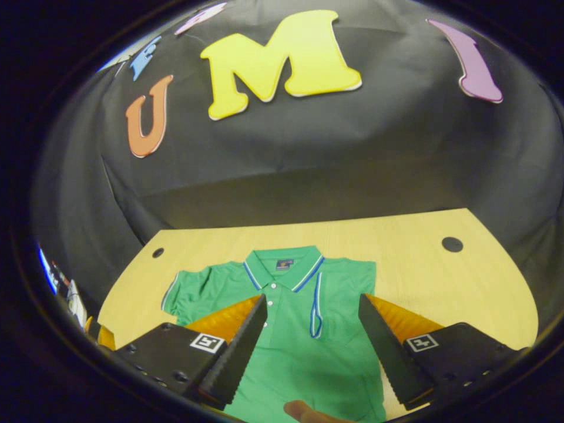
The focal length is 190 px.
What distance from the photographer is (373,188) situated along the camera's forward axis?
1.243ft

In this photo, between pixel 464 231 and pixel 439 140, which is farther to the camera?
pixel 464 231

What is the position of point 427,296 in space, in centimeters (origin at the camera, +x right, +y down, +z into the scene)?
(23.8, 16.5, 21.5)

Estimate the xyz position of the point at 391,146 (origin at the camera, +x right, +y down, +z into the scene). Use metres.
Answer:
(0.211, -0.150, 0.307)

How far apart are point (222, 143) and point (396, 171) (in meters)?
0.399

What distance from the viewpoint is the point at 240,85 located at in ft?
1.065

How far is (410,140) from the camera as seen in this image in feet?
0.934

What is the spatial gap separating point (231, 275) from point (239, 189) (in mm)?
232

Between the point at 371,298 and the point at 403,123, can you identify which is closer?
the point at 371,298

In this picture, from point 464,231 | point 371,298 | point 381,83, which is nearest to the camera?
point 371,298

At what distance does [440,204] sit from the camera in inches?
13.87

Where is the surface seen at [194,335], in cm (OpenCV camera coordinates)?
(-5.0, 7.2, 7.1)

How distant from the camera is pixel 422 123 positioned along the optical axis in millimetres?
252

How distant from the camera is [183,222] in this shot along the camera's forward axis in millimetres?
592

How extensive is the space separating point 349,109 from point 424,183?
250 mm

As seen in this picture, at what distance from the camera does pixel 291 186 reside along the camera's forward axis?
425 mm

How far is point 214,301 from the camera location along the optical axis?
321 millimetres

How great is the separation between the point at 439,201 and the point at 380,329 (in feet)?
1.450

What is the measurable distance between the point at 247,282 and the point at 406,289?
0.301 m

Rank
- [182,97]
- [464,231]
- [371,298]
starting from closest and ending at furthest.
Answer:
[371,298] → [464,231] → [182,97]

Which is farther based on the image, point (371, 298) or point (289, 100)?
point (289, 100)

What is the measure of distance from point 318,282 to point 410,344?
272 millimetres

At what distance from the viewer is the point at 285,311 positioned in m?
0.277
